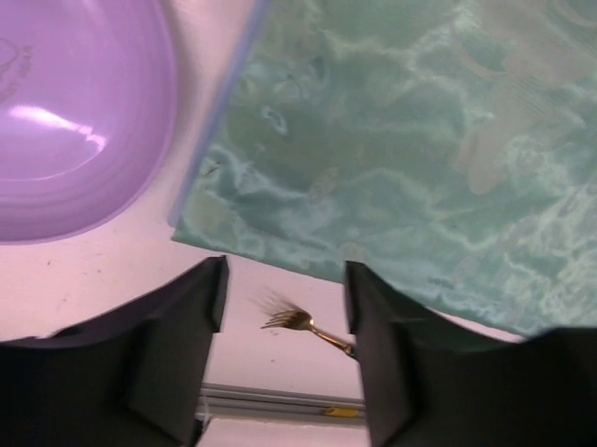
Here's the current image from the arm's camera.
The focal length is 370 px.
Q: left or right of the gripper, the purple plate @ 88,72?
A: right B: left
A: B
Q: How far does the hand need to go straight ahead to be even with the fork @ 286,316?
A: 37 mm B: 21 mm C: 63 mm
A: C
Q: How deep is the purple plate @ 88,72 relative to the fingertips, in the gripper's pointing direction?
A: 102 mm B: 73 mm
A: A
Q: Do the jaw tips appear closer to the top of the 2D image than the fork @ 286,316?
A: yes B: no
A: A
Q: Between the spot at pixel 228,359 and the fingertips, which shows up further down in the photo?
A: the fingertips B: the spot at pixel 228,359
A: B
